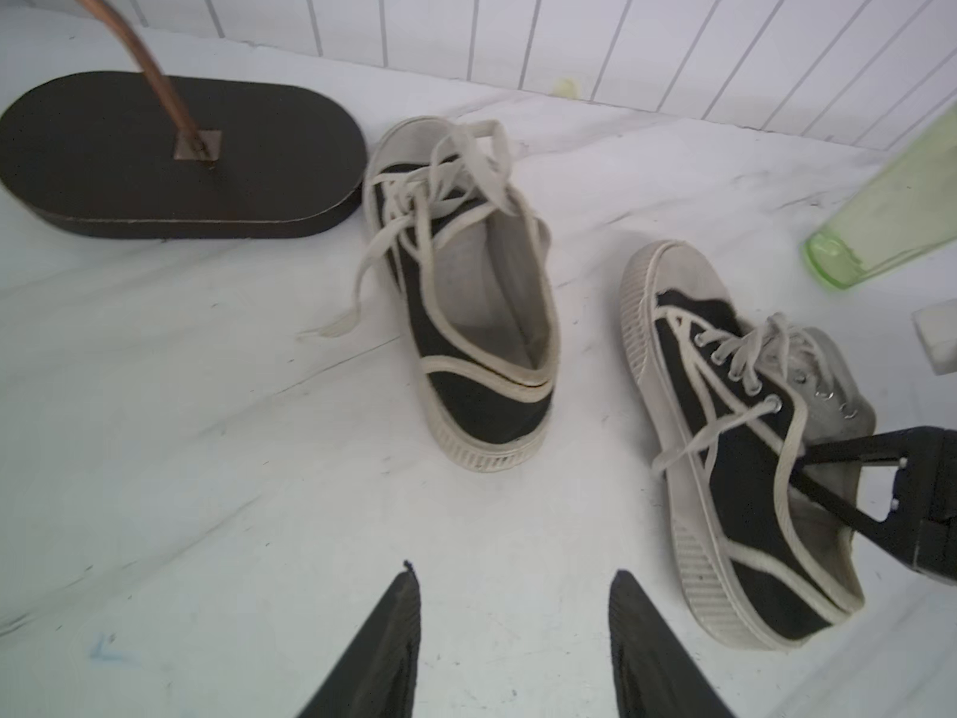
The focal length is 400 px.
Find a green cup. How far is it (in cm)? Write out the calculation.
Pixel: (930, 198)
Edge pixels: (910, 143), (952, 241)
Size in pixels = sqrt((952 - 910)^2 + (241 - 143)^2) = 107 px
Physical size ≈ 7.6 cm
Distance = focal length * physical size / size in pixels = 400 * 7.6 / 107 = 28.4 cm
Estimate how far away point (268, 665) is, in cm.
20.1
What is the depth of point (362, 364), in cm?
25.9
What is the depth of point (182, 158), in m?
0.263
